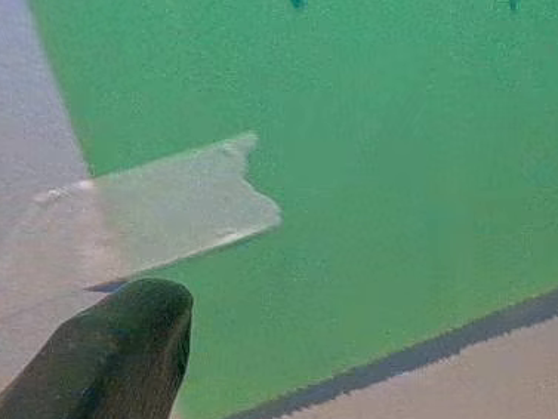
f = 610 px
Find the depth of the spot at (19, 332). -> Looks like 26.6 centimeters.
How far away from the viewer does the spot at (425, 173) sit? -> The camera is 29.4 centimeters from the spot at (425, 173).
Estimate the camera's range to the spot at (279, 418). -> It's roughly 32.5 centimeters from the lens.
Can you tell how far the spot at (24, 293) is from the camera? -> It's roughly 26.1 centimeters from the lens.
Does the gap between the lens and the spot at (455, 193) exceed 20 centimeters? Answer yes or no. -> yes
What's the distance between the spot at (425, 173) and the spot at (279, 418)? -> Approximately 15.4 centimeters.
